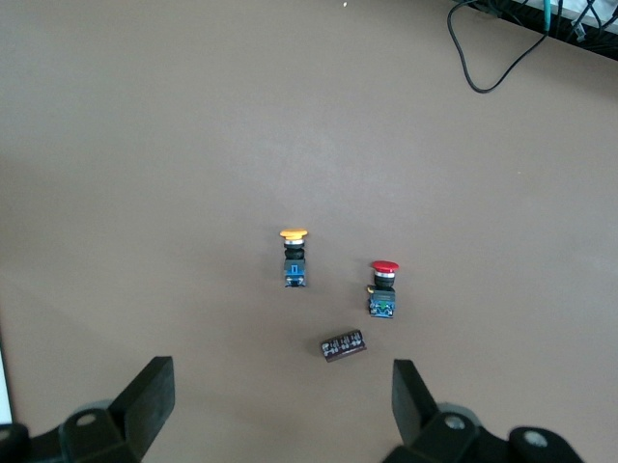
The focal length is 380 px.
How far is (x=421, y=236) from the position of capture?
1.807 feet

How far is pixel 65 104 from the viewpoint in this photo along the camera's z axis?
54.8 centimetres

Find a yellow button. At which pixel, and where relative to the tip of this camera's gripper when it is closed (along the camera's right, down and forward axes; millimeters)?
(294, 256), offset (-12, -27, 362)

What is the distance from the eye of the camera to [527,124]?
0.539m

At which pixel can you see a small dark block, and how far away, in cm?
[344,345], 53.6 cm

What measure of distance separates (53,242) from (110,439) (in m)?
0.572

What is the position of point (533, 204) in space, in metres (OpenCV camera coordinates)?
(0.327, -0.043, 0.545)

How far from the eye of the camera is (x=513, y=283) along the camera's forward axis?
553mm

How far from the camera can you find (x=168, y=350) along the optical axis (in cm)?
56.7

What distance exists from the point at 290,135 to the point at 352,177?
0.110 meters

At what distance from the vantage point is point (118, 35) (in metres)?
0.540

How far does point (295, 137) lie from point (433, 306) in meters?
0.322

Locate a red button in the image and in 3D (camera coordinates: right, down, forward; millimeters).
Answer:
(383, 287), at (103, 79, 535)

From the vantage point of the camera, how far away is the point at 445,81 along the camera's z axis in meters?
0.537

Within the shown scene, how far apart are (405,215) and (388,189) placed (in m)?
0.045

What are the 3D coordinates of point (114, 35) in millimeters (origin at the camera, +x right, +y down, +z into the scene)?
(-288, -289, 540)

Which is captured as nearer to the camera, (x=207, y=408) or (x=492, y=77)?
(x=492, y=77)

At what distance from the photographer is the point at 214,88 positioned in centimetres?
54.2
